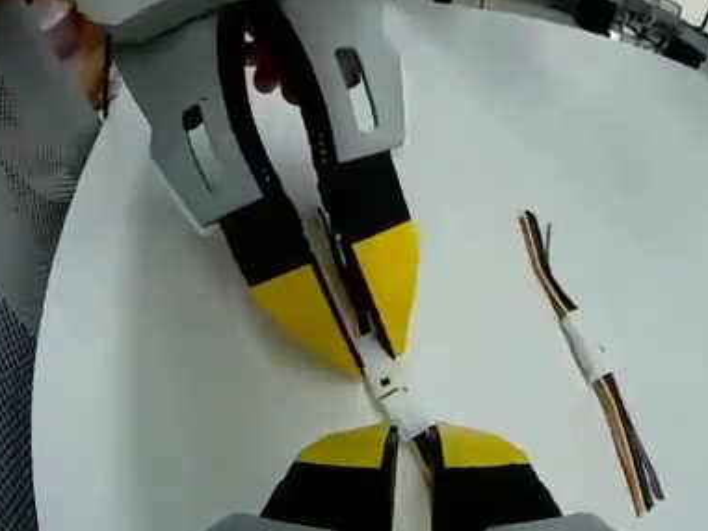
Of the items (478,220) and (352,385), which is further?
(478,220)

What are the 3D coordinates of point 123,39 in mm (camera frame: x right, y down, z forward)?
(-66, -61, 82)

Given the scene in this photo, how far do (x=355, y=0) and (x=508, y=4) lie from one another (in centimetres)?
450.8

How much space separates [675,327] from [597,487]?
107mm

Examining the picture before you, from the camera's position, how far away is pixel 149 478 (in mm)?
112

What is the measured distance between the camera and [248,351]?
14.6cm

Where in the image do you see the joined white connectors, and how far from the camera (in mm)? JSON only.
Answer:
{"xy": [393, 394], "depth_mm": 137}

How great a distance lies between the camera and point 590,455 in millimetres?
122

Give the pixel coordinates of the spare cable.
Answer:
(591, 357)

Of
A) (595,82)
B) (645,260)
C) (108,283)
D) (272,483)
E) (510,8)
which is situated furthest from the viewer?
(510,8)

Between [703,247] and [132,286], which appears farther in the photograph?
[703,247]

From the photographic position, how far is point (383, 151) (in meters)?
0.113

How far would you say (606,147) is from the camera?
0.263m

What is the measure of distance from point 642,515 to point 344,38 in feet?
0.679

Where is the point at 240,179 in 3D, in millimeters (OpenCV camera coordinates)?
(-33, -25, 109)

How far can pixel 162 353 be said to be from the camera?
0.142 m

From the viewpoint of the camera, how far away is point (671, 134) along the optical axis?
12.19 inches

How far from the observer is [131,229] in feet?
0.587

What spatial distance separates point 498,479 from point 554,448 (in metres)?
0.071
